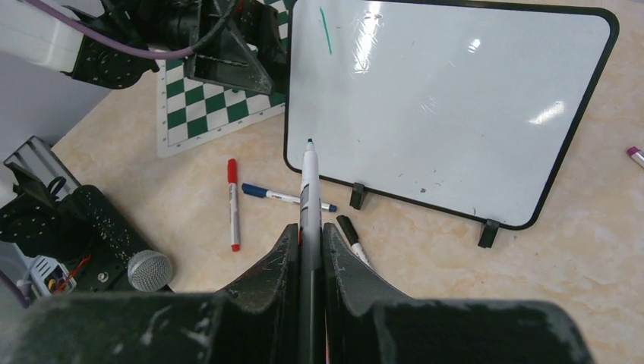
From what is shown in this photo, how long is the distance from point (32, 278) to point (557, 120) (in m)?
0.706

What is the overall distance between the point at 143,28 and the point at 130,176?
27.2cm

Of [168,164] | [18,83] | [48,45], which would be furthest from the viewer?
[18,83]

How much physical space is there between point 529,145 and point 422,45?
140 millimetres

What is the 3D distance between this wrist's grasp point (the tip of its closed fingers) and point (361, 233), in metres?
0.266

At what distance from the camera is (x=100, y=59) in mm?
327

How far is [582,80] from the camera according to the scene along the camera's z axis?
271 millimetres

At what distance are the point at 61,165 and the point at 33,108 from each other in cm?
13.8

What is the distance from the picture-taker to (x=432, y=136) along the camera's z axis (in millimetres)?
355

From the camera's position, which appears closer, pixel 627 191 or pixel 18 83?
pixel 627 191

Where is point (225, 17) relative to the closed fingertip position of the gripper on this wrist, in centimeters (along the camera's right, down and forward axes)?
(-8.4, -17.4, 15.0)

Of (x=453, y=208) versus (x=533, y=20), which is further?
(x=453, y=208)

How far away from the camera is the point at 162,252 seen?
461 mm

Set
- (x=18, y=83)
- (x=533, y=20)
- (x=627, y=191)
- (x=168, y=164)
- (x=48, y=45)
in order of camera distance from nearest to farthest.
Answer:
(x=533, y=20)
(x=48, y=45)
(x=627, y=191)
(x=168, y=164)
(x=18, y=83)

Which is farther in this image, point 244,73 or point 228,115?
point 228,115

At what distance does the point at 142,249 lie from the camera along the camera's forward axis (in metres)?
0.437

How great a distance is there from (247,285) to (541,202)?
13.26 inches

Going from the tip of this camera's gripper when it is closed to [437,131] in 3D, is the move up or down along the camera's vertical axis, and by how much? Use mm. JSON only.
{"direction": "up", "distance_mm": 77}

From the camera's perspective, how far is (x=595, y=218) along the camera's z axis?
352 mm

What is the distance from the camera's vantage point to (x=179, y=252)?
455 millimetres

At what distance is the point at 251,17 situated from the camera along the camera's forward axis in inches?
14.93

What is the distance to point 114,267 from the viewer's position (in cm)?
45.1

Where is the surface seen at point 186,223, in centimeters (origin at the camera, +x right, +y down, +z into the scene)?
(-19.6, 5.7, 47.3)

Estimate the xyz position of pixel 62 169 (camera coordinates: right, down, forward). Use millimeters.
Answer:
(-465, -27, 581)

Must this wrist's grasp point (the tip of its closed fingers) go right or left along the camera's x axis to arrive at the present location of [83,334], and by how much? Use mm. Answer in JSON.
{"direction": "left", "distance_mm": 19}

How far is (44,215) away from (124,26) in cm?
26.0

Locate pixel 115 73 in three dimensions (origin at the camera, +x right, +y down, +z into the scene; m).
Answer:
(-0.217, -0.117, 0.342)
